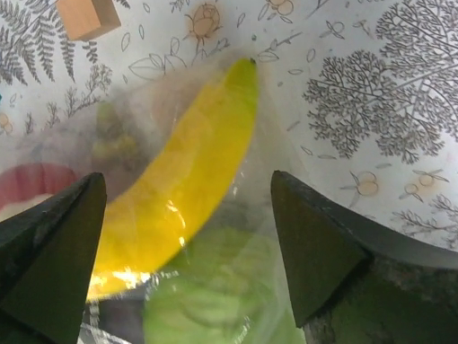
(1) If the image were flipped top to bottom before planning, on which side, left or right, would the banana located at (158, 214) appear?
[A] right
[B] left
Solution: [B] left
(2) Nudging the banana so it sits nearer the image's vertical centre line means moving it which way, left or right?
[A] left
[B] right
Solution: [B] right
